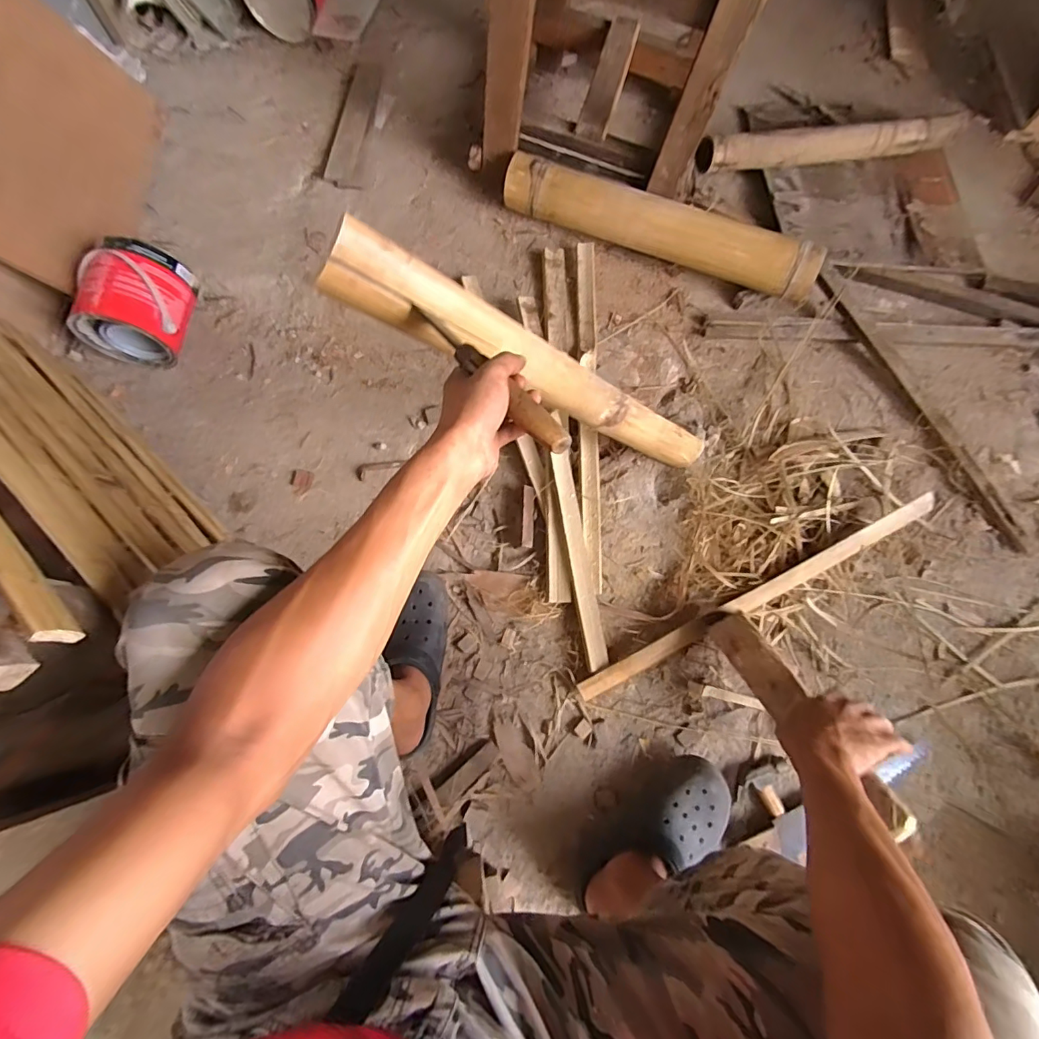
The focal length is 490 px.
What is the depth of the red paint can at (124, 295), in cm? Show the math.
Opposite edges: (75, 277), (191, 316)
Actual size: about 22.1 cm
Size in pixels = sqrt((191 - 75)^2 + (316 - 277)^2) = 122 px
Distance from the camera = focal length * actual size / size in pixels = 490 * 22.1 / 122 = 88.8 cm
